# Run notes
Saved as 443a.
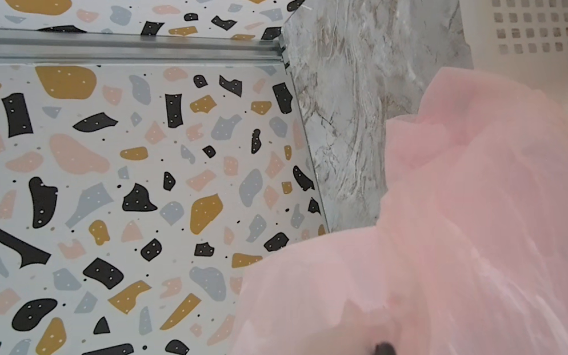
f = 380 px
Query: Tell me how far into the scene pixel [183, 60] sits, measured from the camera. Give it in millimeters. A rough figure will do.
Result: 666 millimetres or so.
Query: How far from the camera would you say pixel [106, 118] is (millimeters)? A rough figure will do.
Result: The camera is 622 millimetres from pixel [106, 118].
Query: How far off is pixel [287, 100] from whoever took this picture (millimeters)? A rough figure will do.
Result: It's roughly 744 millimetres from the lens.
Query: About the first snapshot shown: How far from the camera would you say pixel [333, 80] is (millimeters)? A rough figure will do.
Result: Close to 554 millimetres.
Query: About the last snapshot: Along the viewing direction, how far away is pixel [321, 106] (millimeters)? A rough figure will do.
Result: 594 millimetres from the camera.
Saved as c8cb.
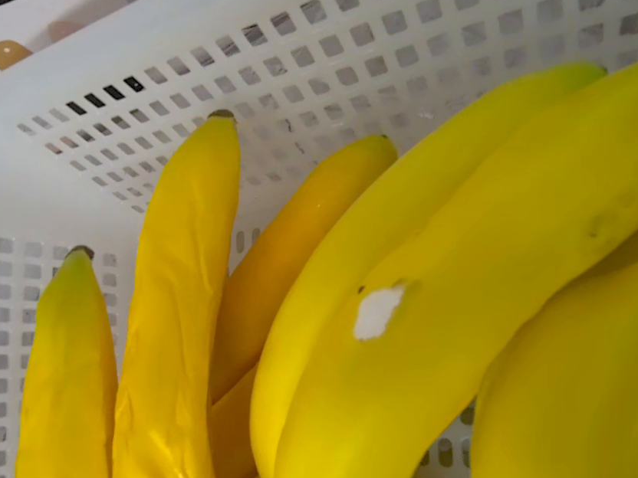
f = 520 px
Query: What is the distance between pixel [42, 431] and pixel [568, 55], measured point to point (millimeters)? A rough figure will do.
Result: Just about 203 millimetres.
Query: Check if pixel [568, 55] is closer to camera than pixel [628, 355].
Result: no
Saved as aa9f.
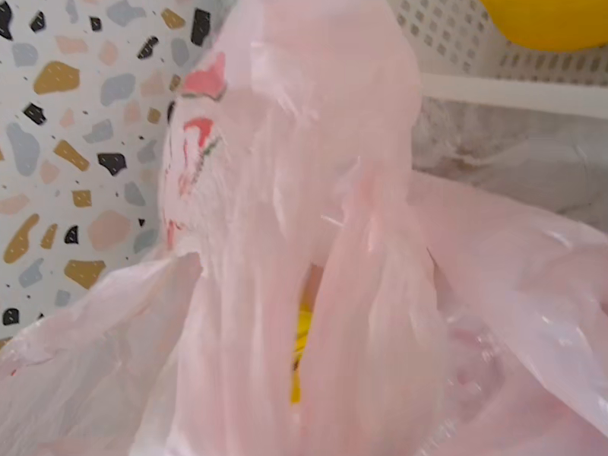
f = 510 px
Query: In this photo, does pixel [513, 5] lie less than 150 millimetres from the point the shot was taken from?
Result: no
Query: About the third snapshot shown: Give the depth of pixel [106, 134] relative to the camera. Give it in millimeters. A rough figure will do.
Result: About 728 millimetres from the camera.
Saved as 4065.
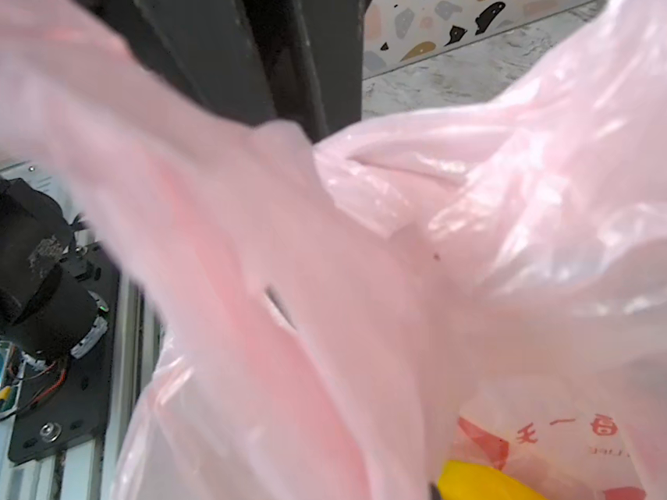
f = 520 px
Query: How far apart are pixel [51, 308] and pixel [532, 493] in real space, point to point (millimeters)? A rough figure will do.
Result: Close to 386 millimetres.
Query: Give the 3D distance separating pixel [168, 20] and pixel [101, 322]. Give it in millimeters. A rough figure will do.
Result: About 446 millimetres apart.
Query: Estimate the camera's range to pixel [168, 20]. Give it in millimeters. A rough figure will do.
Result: Estimated at 98 millimetres.
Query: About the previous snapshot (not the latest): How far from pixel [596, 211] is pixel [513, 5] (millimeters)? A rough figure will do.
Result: Around 133 millimetres.
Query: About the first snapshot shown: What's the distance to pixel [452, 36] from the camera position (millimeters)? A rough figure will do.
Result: It's about 358 millimetres away.
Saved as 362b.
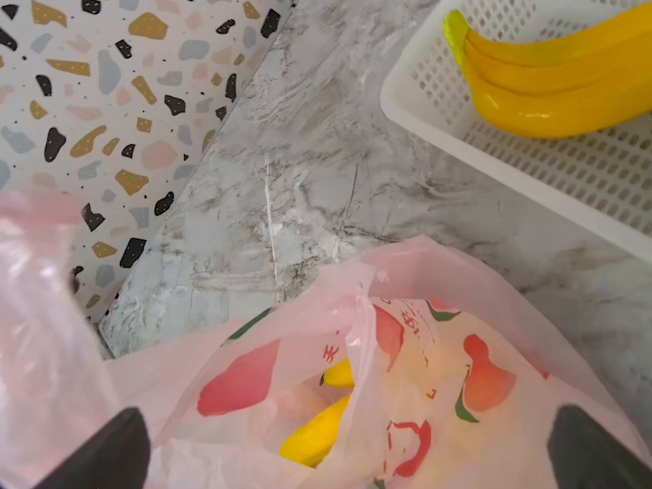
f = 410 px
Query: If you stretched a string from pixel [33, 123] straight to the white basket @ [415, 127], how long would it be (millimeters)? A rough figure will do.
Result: Estimated: 595 millimetres.
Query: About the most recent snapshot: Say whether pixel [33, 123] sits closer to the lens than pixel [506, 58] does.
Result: no
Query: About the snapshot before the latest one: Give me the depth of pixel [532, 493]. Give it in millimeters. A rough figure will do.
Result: Around 267 millimetres.
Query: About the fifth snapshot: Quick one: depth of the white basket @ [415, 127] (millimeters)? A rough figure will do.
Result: About 362 millimetres.
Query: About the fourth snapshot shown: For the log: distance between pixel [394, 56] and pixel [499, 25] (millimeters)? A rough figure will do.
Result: Just about 162 millimetres.
